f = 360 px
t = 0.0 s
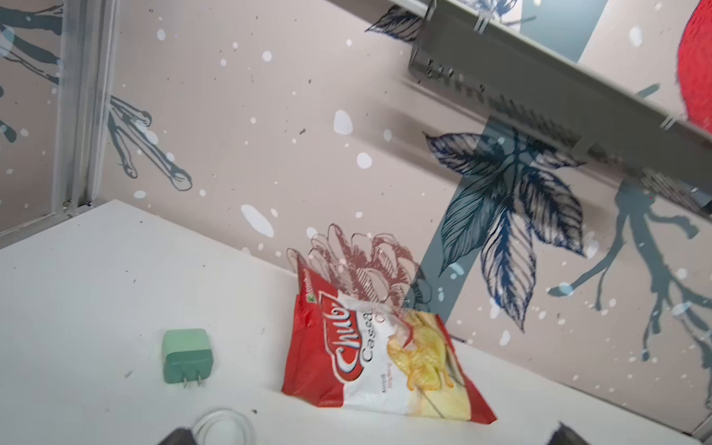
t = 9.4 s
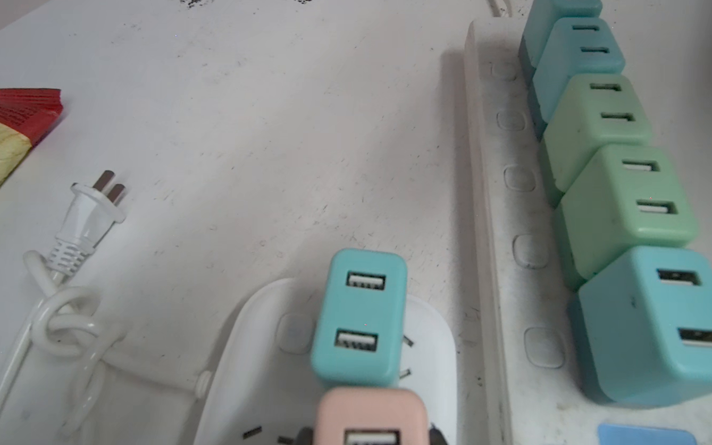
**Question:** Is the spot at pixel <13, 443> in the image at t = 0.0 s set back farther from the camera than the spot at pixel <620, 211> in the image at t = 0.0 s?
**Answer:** no

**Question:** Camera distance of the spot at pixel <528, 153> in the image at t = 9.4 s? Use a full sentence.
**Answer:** Looking through the camera, the spot at pixel <528, 153> in the image at t = 9.4 s is about 19.7 centimeters away.

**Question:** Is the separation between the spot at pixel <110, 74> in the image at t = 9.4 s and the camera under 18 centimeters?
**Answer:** no

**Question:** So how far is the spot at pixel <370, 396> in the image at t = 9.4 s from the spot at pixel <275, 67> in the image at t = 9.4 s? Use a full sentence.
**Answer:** In the real scene, the spot at pixel <370, 396> in the image at t = 9.4 s and the spot at pixel <275, 67> in the image at t = 9.4 s are separated by 28.1 centimeters, point to point.

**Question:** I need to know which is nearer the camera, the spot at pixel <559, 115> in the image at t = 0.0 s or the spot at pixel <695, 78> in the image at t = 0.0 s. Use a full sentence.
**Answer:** Looking at the spot at pixel <559, 115> in the image at t = 0.0 s and the spot at pixel <695, 78> in the image at t = 0.0 s, the camera sits closer to the spot at pixel <559, 115> in the image at t = 0.0 s.

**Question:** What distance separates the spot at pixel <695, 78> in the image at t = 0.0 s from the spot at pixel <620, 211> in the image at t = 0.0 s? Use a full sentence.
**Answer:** In the real scene, the spot at pixel <695, 78> in the image at t = 0.0 s and the spot at pixel <620, 211> in the image at t = 0.0 s are separated by 19.1 centimeters, point to point.

